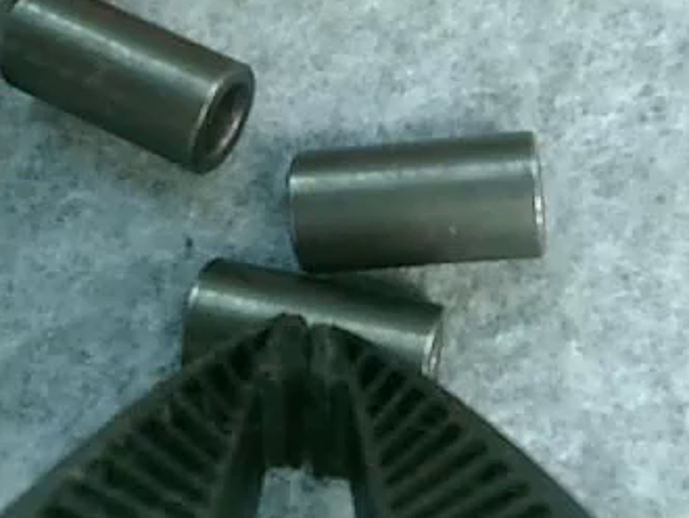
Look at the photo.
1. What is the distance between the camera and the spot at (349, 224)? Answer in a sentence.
The spot at (349, 224) appears at a camera distance of 5.2 inches.
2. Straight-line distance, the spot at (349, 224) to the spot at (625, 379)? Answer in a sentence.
Going straight from the spot at (349, 224) to the spot at (625, 379) covers 1.8 inches.
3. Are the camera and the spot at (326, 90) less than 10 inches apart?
Yes.
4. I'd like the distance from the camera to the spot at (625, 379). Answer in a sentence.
The distance from the camera to the spot at (625, 379) comes out to 5.4 inches.
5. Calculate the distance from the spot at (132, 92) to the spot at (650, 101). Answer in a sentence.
The distance from the spot at (132, 92) to the spot at (650, 101) is 3.0 inches.
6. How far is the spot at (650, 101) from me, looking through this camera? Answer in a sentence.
Looking through the camera, the spot at (650, 101) is about 5.5 inches away.
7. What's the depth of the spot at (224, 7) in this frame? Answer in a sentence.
From the lens, the spot at (224, 7) is about 5.9 inches away.
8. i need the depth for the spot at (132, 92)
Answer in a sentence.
The camera sees the spot at (132, 92) at a depth of 5.2 inches.
